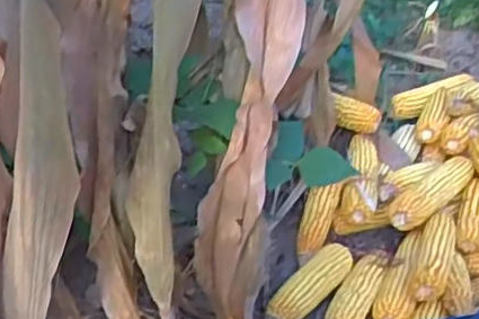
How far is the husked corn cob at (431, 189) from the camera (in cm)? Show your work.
Edges: (391, 224), (471, 161)
True size ≈ 17.5 cm
Size in pixels = √((471 - 391)² + (224 - 161)²) = 102 px
Focal length ≈ 720 px
Distance from the camera = focal length · true size / size in pixels = 720 · 17.5 / 102 = 123.5 cm
